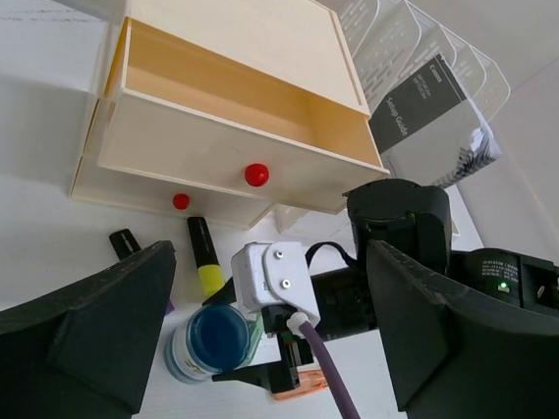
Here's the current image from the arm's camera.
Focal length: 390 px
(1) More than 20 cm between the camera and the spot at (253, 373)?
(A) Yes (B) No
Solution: (A) Yes
